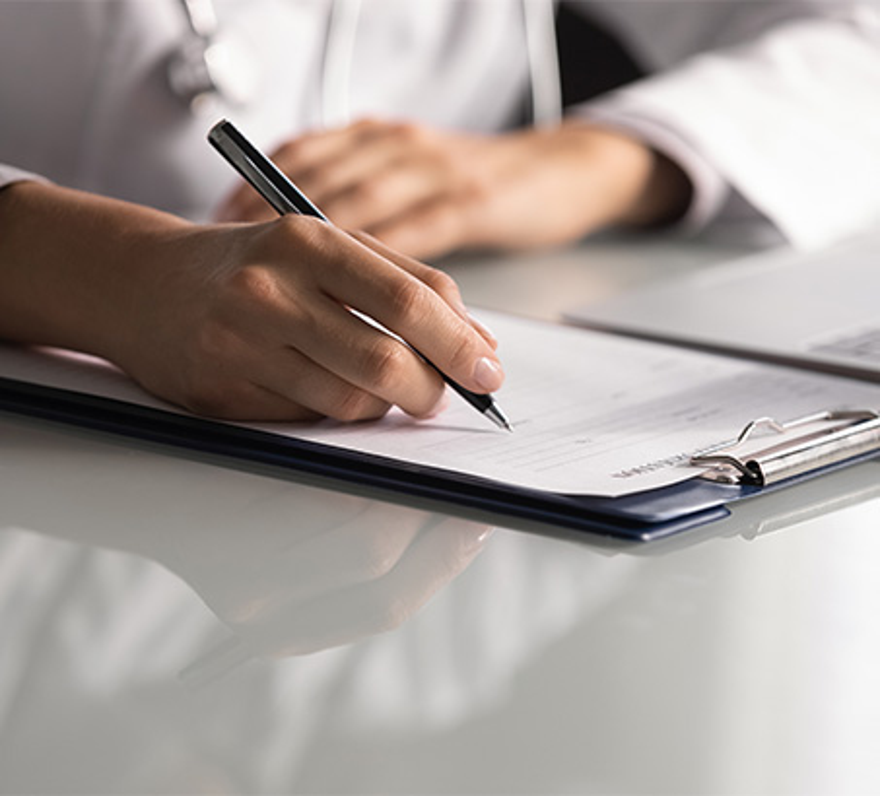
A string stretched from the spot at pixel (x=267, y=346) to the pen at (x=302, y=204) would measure 0.053 m.
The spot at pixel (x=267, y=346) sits 0.635 m from the camera.
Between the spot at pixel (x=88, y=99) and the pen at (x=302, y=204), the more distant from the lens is the spot at pixel (x=88, y=99).
